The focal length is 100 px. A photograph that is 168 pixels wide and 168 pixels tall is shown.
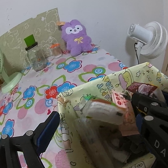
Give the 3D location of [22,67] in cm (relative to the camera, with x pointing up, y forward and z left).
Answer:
(11.0, 57.1, 41.0)

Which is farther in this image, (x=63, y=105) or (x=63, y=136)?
(x=63, y=105)

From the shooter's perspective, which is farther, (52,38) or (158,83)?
(52,38)

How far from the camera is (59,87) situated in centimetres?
34.1

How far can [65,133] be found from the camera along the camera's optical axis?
0.372ft

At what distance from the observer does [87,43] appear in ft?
1.572

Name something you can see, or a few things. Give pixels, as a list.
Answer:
- glass jar (35, 56)

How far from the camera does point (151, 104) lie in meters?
0.076

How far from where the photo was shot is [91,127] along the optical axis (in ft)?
0.494

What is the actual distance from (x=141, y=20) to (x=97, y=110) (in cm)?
86.4

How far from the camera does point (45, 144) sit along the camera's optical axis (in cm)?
7.2

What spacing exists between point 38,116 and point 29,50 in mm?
320

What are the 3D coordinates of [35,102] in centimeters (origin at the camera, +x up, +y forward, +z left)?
(-6.2, 31.7, 16.9)

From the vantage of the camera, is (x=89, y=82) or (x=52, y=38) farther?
(x=52, y=38)

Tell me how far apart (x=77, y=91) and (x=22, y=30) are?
55.5 centimetres

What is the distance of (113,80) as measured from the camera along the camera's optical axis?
175 millimetres

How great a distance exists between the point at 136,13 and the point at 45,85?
79.5 cm

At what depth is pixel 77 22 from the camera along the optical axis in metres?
0.491
